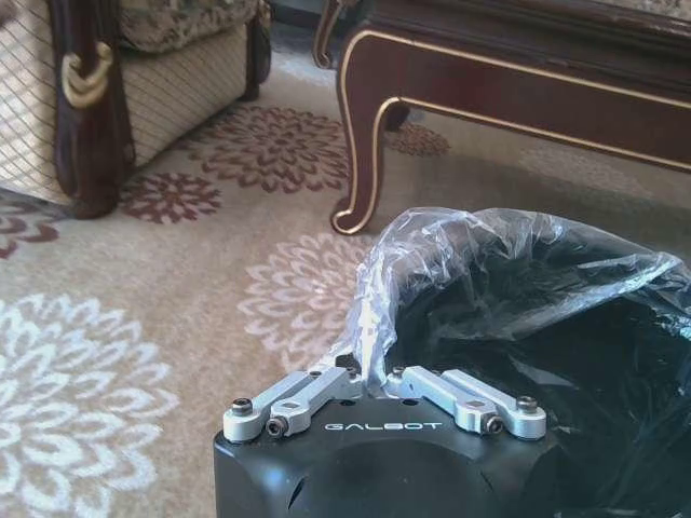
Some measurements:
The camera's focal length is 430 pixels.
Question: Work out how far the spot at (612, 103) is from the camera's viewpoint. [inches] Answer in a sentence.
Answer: The spot at (612, 103) is at a depth of 26.8in.

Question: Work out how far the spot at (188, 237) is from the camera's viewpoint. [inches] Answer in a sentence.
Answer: The spot at (188, 237) is at a depth of 33.0in.

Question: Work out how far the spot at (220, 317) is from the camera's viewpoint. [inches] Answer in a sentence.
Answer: The spot at (220, 317) is at a depth of 27.3in.

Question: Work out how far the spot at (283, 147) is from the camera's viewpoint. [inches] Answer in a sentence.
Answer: The spot at (283, 147) is at a depth of 48.4in.

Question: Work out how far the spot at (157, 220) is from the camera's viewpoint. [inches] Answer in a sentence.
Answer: The spot at (157, 220) is at a depth of 34.1in.

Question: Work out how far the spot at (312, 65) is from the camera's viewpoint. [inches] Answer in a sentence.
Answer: The spot at (312, 65) is at a depth of 76.1in.

